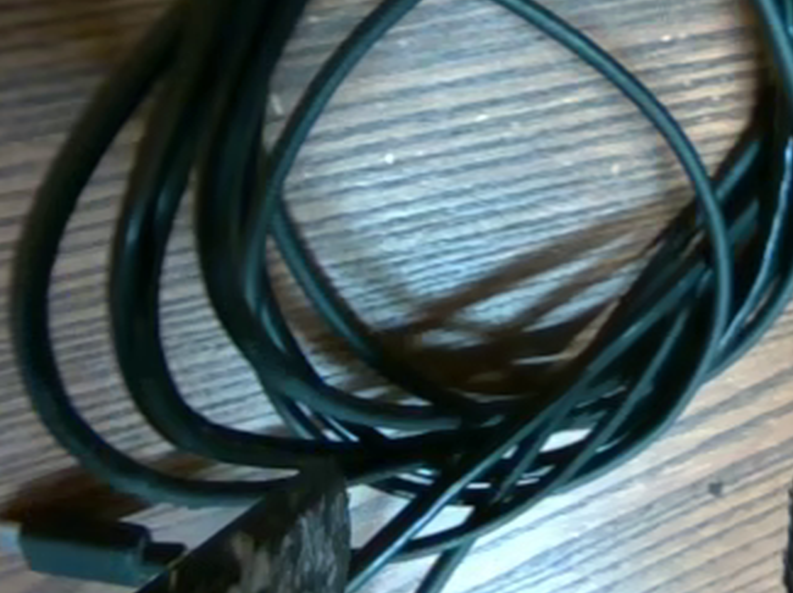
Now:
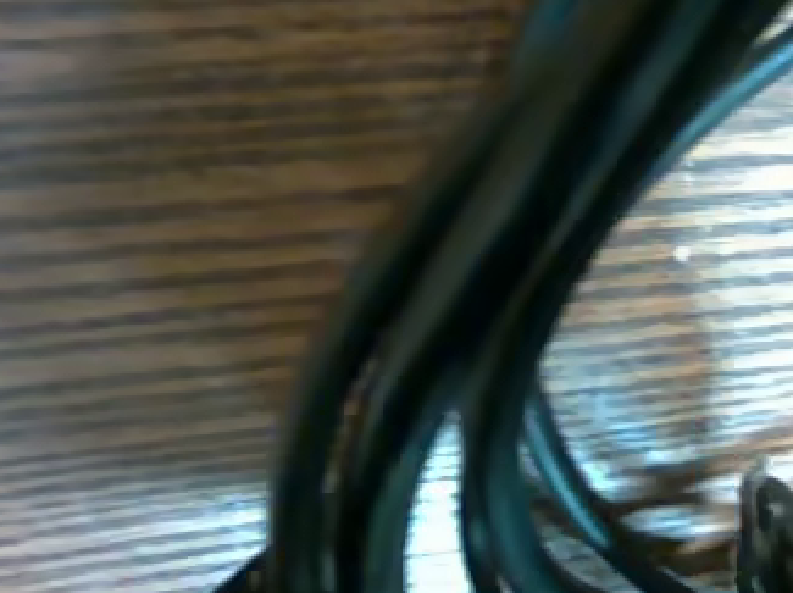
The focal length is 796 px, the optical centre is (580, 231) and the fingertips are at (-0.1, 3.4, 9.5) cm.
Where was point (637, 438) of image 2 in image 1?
[396, 292]
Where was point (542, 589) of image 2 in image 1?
[341, 402]
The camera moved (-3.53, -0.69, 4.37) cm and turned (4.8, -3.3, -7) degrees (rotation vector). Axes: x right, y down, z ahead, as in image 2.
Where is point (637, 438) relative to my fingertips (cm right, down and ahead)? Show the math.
Match in image 1: (396, 292)
Lens distortion: small
Corrected for the turn = (396, 292) rotated by (-4.8, 3.3, 7) degrees = (432, 338)
Disparity in x = 432 - 637 = -205 px
Pixels from centre = 432 - 580 = -148 px
Depth = (focal length · move right - pixels from centre · move ahead) / disparity = (796 · (-3.53) - (-148) · 4.37) / (-205) = (-2809.88 - (-646.76)) / (-205) = -2163.12 / (-205) = 10.6 cm
Right of the camera = (x - centre x) · depth / focal length = (637 - 580) · 10.6 / 796 = 0.8 cm
Down from the camera = (y - centre y) · depth / focal length = (438 - 231) · 10.6 / 796 = 2.8 cm
Offset = (right, down, depth) - fingertips = (0.8, 2.8, 10.6) - (-0.1, 3.4, 9.5) = (0.9, -0.6, 1.1) cm
Between the fingers? maybe
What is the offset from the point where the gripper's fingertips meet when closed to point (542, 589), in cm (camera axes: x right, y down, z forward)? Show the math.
Match in image 1: (341, 402)
Lens distortion: small
Corrected for the turn = (341, 402) rotated by (-4.8, 3.3, 7) degrees = (363, 442)
Disparity in x = 363 - 542 = -179 px
Pixels from centre = 363 - 580 = -217 px
Depth = (focal length · move right - pixels from centre · move ahead) / disparity = (796 · (-3.53) - (-217) · 4.37) / (-179) = (-2809.88 - (-948.29)) / (-179) = -1861.59 / (-179) = 10.4 cm
Right of the camera = (x - centre x) · depth / focal length = (542 - 580) · 10.4 / 796 = -0.5 cm
Down from the camera = (y - centre y) · depth / focal length = (589 - 231) · 10.4 / 796 = 4.7 cm
Offset = (right, down, depth) - fingertips = (-0.5, 4.7, 10.4) - (-0.1, 3.4, 9.5) = (-0.4, 1.3, 0.9) cm
Between the fingers? maybe
